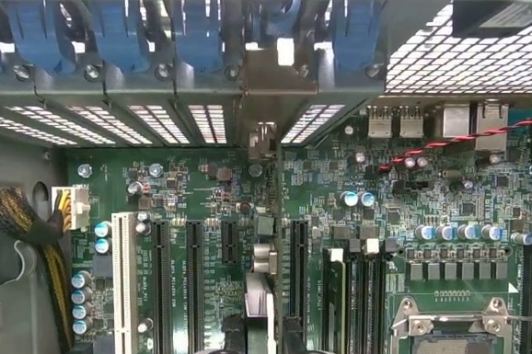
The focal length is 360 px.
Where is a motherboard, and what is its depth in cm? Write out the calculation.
Position in the image: (395, 264)
Edge pixels: (71, 236), (523, 267)
Size in pixels = sqrt((523 - 71)**2 + (267 - 236)**2) = 453 px
Actual size ~ 27.6 cm
Depth = focal length * actual size / size in pixels = 360 * 27.6 / 453 = 21.9 cm
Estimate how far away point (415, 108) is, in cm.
19.6
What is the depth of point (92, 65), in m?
0.103
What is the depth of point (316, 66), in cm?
10.6
